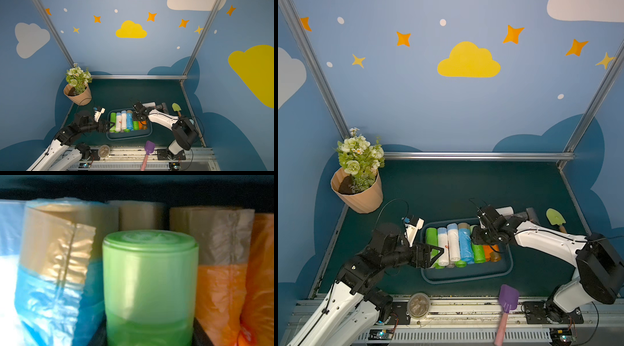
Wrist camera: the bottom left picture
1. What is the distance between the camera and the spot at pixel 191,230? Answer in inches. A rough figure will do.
about 4 inches
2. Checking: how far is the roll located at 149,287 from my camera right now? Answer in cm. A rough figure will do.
about 7 centimetres
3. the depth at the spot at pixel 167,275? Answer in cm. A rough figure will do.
about 7 centimetres
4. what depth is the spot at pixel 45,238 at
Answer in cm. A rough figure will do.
about 8 centimetres
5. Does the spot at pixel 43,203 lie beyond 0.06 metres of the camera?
yes
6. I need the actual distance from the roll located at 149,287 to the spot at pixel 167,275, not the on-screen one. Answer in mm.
about 8 millimetres
